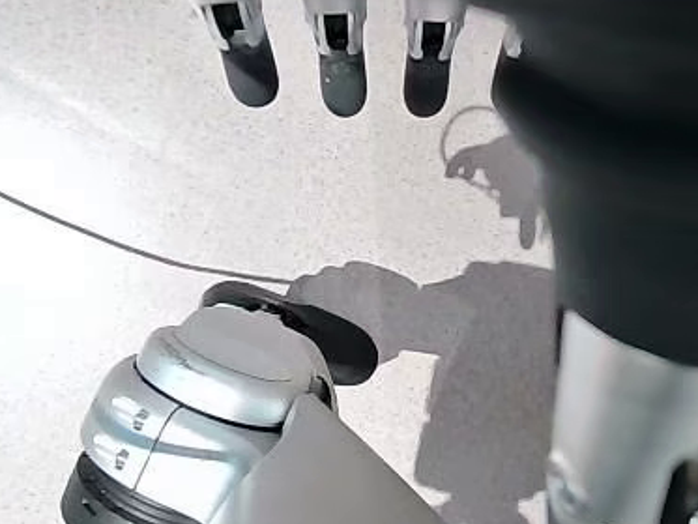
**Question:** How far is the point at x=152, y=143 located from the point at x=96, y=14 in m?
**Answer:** distance from the point at x=152, y=143 to the point at x=96, y=14 is roughly 0.132 m

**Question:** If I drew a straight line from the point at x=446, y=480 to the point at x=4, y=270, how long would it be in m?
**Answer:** The distance of the point at x=446, y=480 from the point at x=4, y=270 is about 0.511 m.

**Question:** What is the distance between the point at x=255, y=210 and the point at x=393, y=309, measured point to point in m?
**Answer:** The 3D distance between the point at x=255, y=210 and the point at x=393, y=309 comes to 0.189 m.

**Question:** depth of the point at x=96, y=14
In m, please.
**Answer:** In this image, the depth of the point at x=96, y=14 is roughly 0.578 m.

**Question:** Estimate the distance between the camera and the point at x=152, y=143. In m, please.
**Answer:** The distance between the camera and the point at x=152, y=143 comes out to 0.587 m.

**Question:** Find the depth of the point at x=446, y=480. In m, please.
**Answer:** Along the camera's viewing axis, the point at x=446, y=480 is 0.663 m out.

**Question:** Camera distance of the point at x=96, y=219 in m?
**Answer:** From the lens, the point at x=96, y=219 is about 0.579 m away.

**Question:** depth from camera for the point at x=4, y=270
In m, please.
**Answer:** The point at x=4, y=270 sits 0.563 m from the camera.

